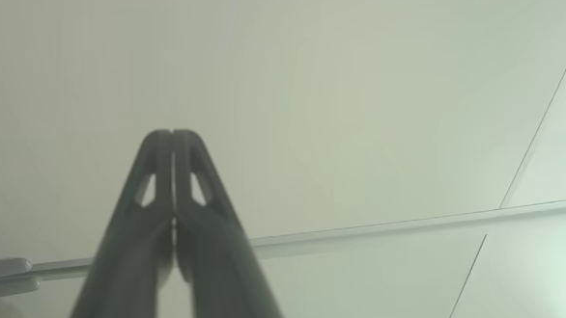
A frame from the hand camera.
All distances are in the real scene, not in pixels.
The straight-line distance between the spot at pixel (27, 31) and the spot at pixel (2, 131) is 19.0cm.
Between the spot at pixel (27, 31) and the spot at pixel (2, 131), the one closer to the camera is the spot at pixel (27, 31).
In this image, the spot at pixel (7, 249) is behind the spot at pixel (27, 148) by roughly 16.1cm.
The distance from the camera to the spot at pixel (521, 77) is 77.4cm.
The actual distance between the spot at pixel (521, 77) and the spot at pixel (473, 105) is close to 7.6cm.
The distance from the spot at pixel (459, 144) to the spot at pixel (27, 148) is 69.4cm.
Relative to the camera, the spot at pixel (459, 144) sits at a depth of 85.0cm.
